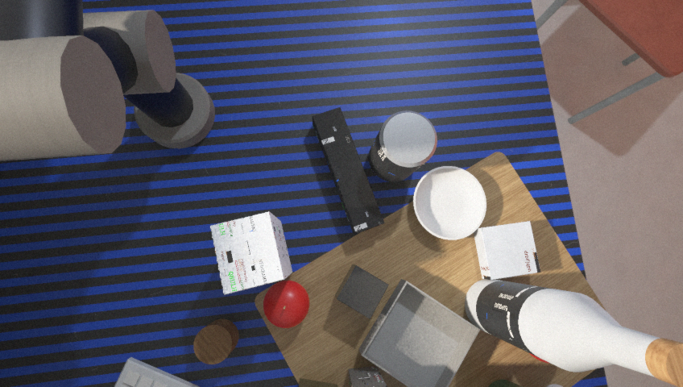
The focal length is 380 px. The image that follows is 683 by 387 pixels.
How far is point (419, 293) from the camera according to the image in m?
0.551

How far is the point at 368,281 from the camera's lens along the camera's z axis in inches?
19.73

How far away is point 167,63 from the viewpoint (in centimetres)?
41.3

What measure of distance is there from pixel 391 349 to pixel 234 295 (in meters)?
0.236

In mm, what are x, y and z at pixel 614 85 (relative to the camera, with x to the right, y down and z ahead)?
(1172, -461, 1620)

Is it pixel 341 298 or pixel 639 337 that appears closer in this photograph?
pixel 639 337

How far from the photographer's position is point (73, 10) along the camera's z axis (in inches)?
11.32

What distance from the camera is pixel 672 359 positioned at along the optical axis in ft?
0.855

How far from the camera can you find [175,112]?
1.637 feet

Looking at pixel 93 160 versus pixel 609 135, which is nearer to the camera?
pixel 93 160

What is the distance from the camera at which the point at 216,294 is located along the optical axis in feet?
1.757

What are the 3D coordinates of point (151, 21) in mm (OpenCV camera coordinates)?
(-189, -172, 377)

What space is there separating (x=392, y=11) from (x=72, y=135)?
0.526 meters

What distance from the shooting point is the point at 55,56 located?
0.230 metres

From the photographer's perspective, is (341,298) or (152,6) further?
(152,6)

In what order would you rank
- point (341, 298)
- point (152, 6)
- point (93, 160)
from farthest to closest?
point (152, 6) → point (93, 160) → point (341, 298)

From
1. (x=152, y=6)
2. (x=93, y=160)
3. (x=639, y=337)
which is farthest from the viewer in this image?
(x=152, y=6)

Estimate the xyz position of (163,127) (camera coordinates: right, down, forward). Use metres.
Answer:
(-0.250, -0.092, 0.531)

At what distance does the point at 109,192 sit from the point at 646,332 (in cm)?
185.7

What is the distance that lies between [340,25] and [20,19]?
0.444 metres

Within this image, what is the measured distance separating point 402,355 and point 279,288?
0.203m

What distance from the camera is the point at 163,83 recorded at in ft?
1.294

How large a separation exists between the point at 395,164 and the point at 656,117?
1.731m
